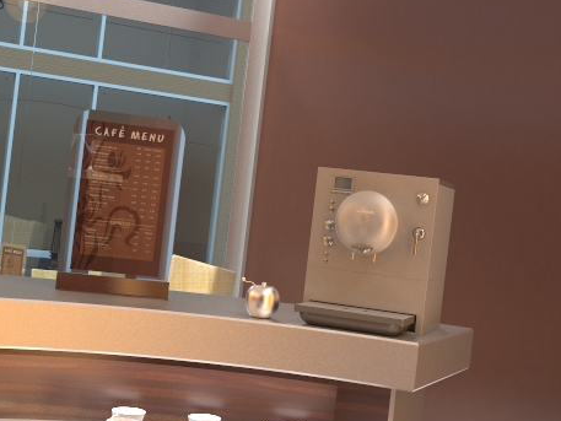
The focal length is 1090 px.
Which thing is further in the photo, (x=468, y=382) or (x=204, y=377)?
(x=468, y=382)

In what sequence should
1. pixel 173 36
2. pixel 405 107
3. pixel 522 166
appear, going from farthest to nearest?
pixel 173 36 → pixel 405 107 → pixel 522 166

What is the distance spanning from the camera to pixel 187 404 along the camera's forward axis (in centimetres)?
244

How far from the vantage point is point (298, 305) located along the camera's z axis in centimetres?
230

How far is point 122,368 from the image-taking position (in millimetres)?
2420

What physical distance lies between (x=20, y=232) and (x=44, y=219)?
185 mm

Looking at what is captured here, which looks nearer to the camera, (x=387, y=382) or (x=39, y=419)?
(x=387, y=382)

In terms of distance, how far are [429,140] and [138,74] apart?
7.96 ft

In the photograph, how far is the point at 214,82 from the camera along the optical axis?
7.69m

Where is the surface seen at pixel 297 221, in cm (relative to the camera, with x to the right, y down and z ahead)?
(11, 7, 716)

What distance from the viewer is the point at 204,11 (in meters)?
7.62

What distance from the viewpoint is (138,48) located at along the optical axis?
7410 mm

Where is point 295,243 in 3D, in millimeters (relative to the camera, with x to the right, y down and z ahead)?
(95, 217, 7160)

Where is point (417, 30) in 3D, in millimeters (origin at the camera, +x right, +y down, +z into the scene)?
(765, -1006, 6085)

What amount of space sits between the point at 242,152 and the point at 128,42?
114 cm

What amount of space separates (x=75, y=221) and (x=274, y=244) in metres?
4.98

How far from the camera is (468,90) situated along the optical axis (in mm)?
5546

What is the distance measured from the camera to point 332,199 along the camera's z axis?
242 cm

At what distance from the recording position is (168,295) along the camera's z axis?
103 inches

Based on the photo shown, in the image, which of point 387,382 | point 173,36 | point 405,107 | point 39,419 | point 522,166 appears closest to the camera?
point 387,382

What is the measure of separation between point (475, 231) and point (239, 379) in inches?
121

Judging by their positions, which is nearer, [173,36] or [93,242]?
[93,242]

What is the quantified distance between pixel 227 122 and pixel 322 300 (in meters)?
5.42
